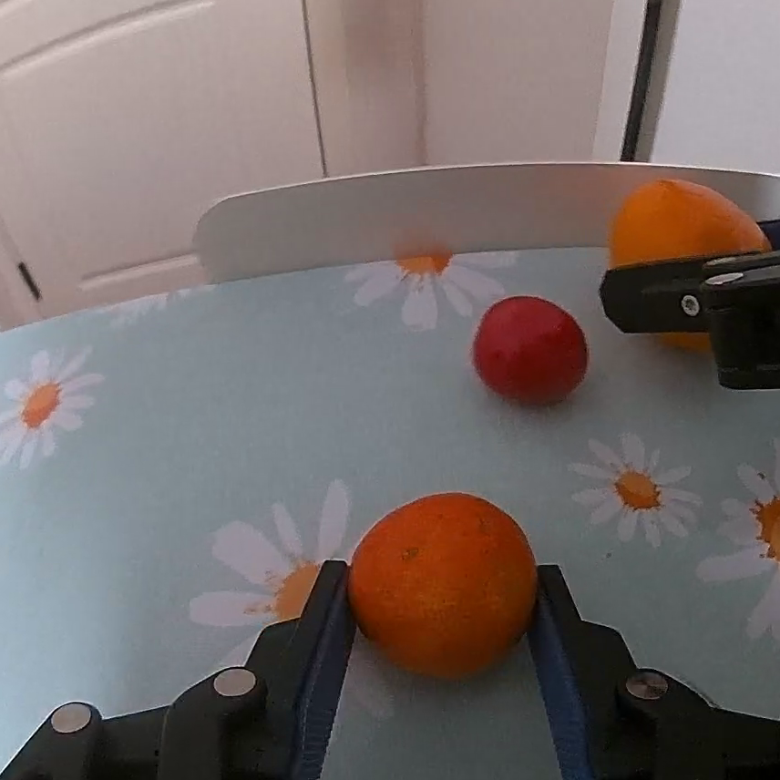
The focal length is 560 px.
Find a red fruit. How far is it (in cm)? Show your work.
Location: (527, 349)
Edges: (477, 329), (585, 375)
Size in pixels = √((585 - 477)² + (375 - 329)²) = 117 px
Actual size ≈ 3.3 cm
Distance from the camera = focal length · actual size / size in pixels = 560 · 3.3 / 117 = 15.8 cm
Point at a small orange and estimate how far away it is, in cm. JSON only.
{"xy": [442, 583], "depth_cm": 9.9}
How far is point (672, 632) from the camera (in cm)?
12.3
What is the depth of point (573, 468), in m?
0.151
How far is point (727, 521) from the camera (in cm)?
14.0
